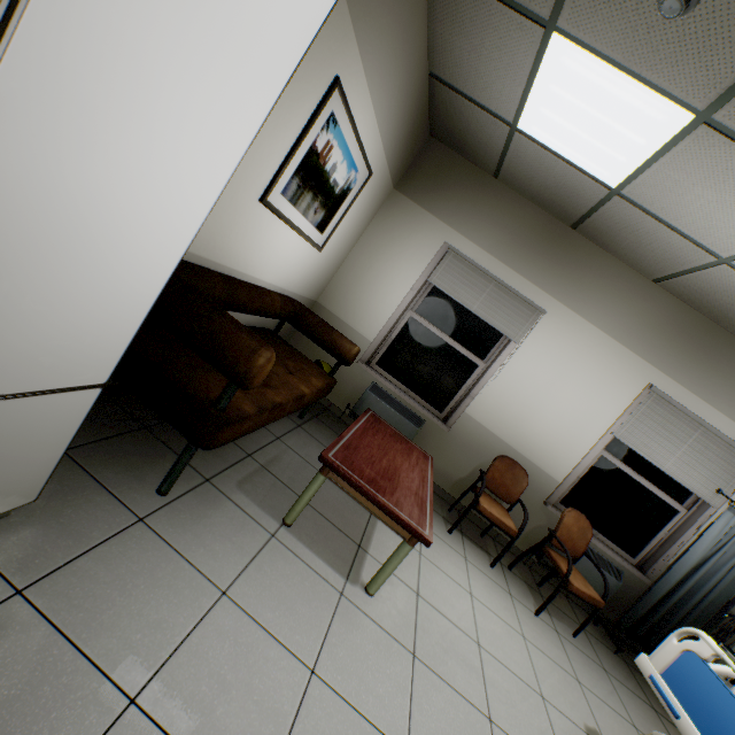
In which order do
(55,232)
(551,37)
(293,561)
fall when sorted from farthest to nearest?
(551,37), (293,561), (55,232)

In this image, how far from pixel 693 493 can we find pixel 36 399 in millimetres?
5648

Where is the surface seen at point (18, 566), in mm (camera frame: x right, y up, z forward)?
(-1168, -668, 1231)

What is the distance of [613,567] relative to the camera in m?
4.09

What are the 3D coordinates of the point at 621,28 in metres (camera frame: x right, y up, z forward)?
(1.32, 1.76, 1.91)

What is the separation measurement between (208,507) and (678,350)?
467 cm

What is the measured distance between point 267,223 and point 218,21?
1892 millimetres

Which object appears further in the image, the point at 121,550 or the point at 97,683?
the point at 121,550

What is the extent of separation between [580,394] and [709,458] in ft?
4.63

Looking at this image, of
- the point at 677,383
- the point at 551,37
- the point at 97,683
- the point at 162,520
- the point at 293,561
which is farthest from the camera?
the point at 677,383

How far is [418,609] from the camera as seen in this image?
2.36 meters

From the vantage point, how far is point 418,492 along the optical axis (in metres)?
2.56

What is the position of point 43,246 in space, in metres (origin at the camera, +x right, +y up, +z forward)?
(-0.71, 0.27, 0.81)

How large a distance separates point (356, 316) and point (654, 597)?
4.31 metres

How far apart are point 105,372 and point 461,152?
418 centimetres

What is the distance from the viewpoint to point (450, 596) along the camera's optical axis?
2715 millimetres

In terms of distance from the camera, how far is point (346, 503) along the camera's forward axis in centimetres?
292

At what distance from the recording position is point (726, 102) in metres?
1.92

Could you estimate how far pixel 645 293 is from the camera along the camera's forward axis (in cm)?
392

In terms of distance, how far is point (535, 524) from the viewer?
4.25 metres

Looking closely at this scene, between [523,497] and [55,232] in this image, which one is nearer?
[55,232]

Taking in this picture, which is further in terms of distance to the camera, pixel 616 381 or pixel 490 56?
pixel 616 381

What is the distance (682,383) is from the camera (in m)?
3.91
